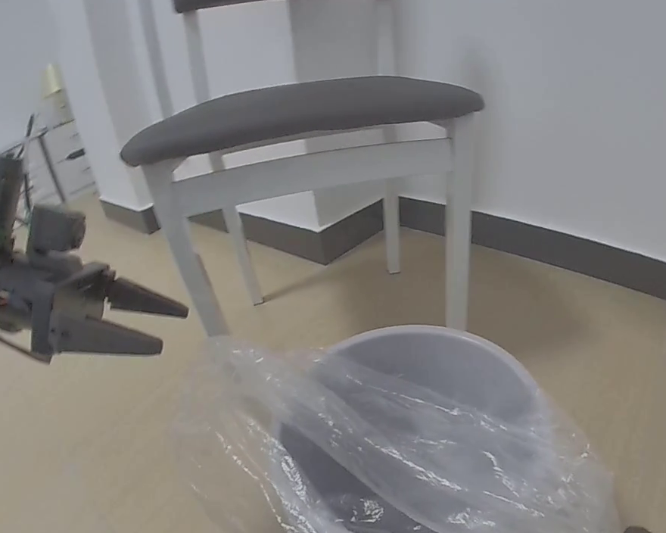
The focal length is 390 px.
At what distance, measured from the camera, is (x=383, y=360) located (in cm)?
39.1

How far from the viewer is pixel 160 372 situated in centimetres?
77.8

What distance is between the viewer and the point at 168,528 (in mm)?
474

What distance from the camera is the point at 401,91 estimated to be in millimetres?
421

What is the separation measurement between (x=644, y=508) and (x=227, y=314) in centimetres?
88.7

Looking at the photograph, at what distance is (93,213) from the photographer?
6.474 feet

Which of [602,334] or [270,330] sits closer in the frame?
[602,334]

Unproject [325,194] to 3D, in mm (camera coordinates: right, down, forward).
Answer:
(-22, -175, 982)

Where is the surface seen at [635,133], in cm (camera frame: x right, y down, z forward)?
(57.3, -30.0, 63.1)

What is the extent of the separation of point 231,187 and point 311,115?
0.112 m

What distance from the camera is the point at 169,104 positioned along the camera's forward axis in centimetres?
125.4

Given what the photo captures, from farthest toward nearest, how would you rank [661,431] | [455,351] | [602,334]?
1. [602,334]
2. [661,431]
3. [455,351]

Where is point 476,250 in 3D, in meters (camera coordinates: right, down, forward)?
(0.371, -0.052, 0.995)

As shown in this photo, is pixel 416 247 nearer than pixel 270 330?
No

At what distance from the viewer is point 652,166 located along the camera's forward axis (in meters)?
0.627

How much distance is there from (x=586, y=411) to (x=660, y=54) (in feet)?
2.228

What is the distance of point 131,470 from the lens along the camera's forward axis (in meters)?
0.578

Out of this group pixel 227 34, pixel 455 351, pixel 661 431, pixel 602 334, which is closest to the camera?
pixel 455 351

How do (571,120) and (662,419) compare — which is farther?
(571,120)

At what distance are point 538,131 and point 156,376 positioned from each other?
0.950 metres

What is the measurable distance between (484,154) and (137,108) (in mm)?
1165

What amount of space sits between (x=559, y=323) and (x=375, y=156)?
20.49 inches

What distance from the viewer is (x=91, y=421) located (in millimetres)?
696
